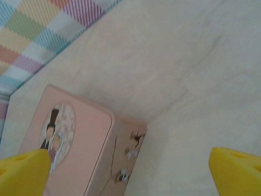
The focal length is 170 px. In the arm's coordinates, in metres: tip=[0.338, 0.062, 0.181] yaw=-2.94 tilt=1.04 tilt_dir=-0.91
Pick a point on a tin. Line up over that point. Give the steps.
Tin: pixel (72, 140)
Where the gripper would land: (209, 163)
Gap right in the picture ≈ -0.176 m
Gap up in the picture ≈ 0.036 m
Picture right, in the arm's axes = (cos(yaw), sin(yaw)) = (cos(-2.94), sin(-2.94)) = (-0.980, -0.200)
Picture up, in the arm's axes = (-sin(yaw), cos(yaw)) = (0.200, -0.980)
Move = gap right × picture right + gap up × picture up = -0.176 × (-0.980, -0.200) + 0.036 × (0.200, -0.980) = (0.180, 0.000) m
Goal = tip + move = (0.338, 0.062) + (0.180, 0.000) = (0.518, 0.062) m
Distance to move = √(0.180² + 0.000²) = 0.180 m
Already lined up (within 0.02 m)? 0.180 ≥ 0.02, so no
